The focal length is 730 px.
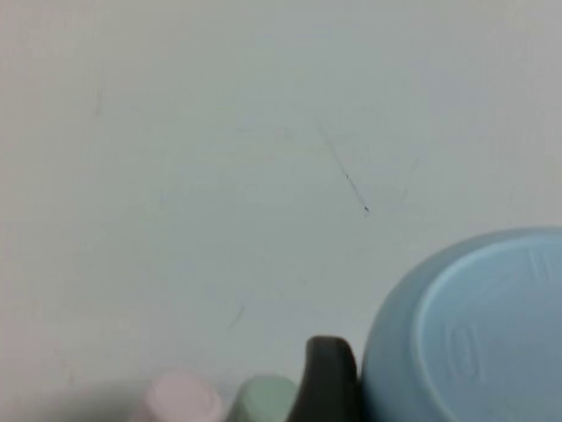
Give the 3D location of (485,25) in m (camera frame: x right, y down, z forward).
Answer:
(0.177, -0.160, 0.641)

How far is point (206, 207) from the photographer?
58.4 centimetres

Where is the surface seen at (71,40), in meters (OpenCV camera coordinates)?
(-0.129, -0.105, 0.456)

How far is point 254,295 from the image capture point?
668mm

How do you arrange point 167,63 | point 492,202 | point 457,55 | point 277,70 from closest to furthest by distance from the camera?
point 167,63
point 277,70
point 457,55
point 492,202

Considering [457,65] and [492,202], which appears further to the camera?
[492,202]

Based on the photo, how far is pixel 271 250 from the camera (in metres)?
0.650

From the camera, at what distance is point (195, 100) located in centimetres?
52.6

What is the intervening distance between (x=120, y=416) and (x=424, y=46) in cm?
41.4

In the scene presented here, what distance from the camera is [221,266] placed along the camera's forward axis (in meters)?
0.627

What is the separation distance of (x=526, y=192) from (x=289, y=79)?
373mm

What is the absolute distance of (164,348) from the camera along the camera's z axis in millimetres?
640

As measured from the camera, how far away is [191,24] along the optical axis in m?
0.493

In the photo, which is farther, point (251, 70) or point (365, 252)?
point (365, 252)

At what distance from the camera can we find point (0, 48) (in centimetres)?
43.6

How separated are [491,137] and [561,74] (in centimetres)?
9.4

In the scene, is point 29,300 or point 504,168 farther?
point 504,168

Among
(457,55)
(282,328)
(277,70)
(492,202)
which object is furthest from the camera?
(492,202)

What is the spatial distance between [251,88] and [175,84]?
0.063 m

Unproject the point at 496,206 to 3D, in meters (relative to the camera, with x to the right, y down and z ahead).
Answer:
(0.232, -0.005, 0.797)

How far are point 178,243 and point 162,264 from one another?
0.070 ft

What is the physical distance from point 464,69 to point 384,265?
0.693 feet

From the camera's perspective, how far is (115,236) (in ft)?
1.805
